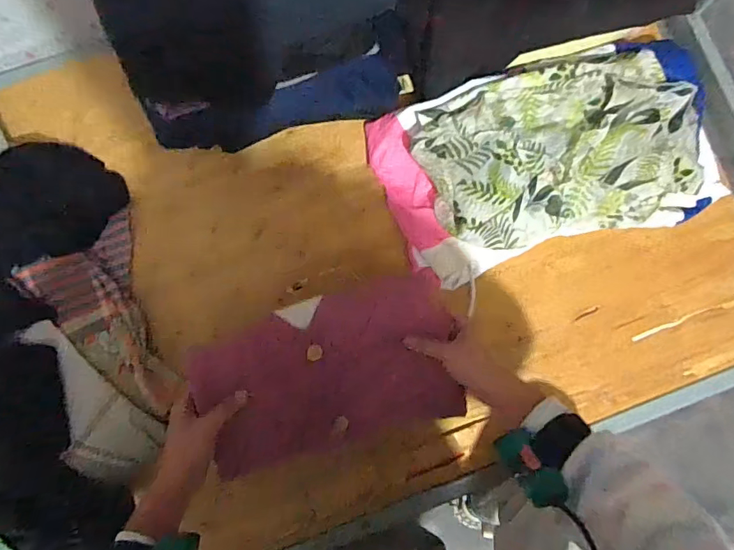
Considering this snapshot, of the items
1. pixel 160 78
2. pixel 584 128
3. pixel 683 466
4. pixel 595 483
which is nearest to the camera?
pixel 595 483

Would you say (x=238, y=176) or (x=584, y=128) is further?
(x=238, y=176)

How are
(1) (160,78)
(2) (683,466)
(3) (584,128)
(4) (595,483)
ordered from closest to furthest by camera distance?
(4) (595,483) < (1) (160,78) < (3) (584,128) < (2) (683,466)

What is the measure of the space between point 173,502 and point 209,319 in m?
0.268

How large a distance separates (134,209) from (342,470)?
20.16 inches

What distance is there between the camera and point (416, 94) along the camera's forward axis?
722mm

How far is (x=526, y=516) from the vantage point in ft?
1.936

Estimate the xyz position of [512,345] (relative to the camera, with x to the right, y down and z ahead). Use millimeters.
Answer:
(225, 109, 717)

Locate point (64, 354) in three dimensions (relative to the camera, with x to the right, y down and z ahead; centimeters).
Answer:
(-40.7, 10.7, 62.4)

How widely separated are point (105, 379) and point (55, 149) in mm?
377

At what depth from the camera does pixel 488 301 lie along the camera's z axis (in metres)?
0.723

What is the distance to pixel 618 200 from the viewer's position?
0.689 m

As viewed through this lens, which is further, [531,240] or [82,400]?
[531,240]

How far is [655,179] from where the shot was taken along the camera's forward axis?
67.5cm

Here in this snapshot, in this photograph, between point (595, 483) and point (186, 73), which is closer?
point (595, 483)

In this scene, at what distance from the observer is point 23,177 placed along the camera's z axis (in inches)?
27.86

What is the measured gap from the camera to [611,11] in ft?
2.053

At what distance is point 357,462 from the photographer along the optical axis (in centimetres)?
67.1

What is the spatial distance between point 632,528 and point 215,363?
46.2cm

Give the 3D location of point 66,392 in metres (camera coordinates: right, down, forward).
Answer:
(-0.398, 0.155, 0.613)

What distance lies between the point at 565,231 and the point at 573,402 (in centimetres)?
25.9

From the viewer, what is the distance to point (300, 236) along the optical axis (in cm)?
73.6

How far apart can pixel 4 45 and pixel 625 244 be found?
102.6cm
